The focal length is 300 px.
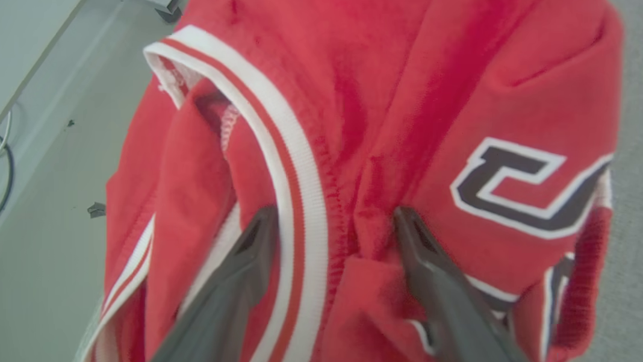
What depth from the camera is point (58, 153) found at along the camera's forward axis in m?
0.56

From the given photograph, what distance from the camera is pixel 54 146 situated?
1.855 ft

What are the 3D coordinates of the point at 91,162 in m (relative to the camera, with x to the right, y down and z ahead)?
(-0.431, -0.035, 0.545)

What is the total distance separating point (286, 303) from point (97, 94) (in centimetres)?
69.7

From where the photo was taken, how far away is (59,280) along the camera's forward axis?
0.48 metres

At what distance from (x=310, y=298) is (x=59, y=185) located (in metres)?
0.66

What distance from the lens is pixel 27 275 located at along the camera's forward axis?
1.594 feet

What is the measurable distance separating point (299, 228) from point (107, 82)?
27.26 inches

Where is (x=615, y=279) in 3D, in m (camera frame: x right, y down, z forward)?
(0.122, 0.040, 0.110)

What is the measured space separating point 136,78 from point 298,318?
0.67 meters

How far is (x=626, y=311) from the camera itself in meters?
0.11

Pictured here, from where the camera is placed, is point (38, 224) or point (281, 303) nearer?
point (281, 303)

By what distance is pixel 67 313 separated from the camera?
0.46m

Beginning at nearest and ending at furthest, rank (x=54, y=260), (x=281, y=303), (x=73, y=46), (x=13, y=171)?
(x=281, y=303) → (x=54, y=260) → (x=13, y=171) → (x=73, y=46)

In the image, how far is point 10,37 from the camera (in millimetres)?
527

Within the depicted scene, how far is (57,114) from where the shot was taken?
588mm

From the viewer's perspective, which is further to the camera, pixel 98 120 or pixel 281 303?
pixel 98 120
